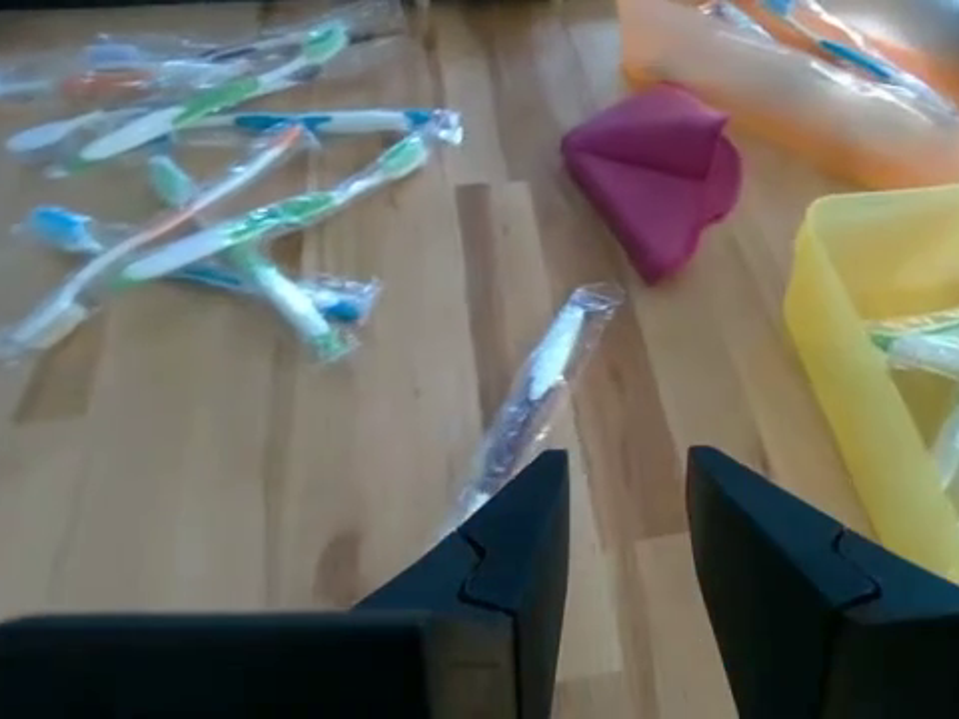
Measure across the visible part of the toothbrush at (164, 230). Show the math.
Real size ~ 19.8 cm
Opposite edges: (2, 356), (300, 127)
Size in pixels = sqrt((300 - 2)**2 + (356 - 127)**2) = 376 px
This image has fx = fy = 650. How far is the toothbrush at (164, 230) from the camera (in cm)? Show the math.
Depth = focal length * real size / size in pixels = 650 * 19.8 / 376 = 34.2 cm
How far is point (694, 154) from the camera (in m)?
0.385
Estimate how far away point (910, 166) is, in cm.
38.7
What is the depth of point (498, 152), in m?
0.410
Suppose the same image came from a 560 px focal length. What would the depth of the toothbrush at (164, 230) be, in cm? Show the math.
Depth = focal length * real size / size in pixels = 560 * 19.8 / 376 = 29.5 cm
